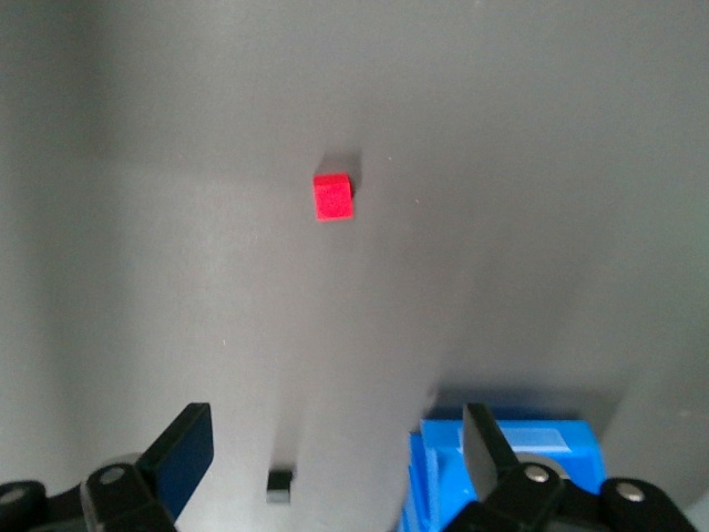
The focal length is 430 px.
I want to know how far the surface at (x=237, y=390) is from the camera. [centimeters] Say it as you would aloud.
fifty-six centimetres

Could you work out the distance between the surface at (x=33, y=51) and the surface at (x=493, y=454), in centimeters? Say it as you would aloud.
forty-six centimetres

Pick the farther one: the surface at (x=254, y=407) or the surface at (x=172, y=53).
the surface at (x=254, y=407)

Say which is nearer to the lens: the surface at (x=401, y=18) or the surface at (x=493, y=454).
the surface at (x=493, y=454)

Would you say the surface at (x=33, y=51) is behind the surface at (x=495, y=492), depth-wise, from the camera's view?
yes

